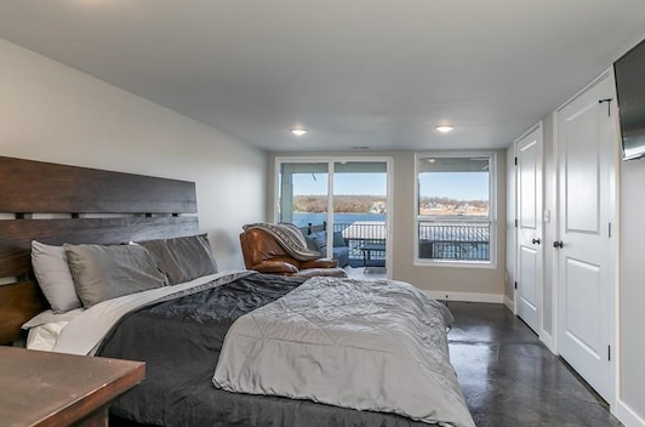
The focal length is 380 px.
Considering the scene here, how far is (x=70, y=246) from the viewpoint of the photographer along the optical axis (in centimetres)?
224

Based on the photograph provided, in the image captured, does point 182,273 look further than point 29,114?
Yes

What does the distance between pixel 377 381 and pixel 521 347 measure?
2.51 m

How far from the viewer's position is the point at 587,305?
272 cm

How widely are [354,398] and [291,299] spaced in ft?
2.78

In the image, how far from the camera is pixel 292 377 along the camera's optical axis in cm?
170

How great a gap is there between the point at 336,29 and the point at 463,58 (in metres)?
0.84

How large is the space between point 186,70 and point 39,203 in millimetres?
1201

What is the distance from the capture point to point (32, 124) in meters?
2.31

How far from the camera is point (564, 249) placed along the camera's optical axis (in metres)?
3.15

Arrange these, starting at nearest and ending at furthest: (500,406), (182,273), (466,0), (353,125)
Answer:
(466,0)
(500,406)
(182,273)
(353,125)

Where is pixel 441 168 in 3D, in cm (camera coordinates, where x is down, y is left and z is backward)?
(-67, -177, -563)

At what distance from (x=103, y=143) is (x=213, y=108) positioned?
1.01m

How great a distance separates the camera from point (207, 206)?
417 cm

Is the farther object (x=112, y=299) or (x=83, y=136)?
(x=83, y=136)

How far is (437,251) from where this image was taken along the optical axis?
222 inches

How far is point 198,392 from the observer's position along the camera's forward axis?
178 centimetres

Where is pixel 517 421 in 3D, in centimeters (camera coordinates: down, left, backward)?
(124, -116, -221)

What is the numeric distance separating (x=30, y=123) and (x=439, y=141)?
4.11m

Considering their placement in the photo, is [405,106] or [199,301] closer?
[199,301]

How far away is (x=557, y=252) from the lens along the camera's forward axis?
3298 millimetres

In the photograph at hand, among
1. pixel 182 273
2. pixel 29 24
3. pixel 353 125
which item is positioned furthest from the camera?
pixel 353 125

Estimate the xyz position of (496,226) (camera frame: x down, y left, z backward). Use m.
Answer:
(0.19, -2.50, -5.41)
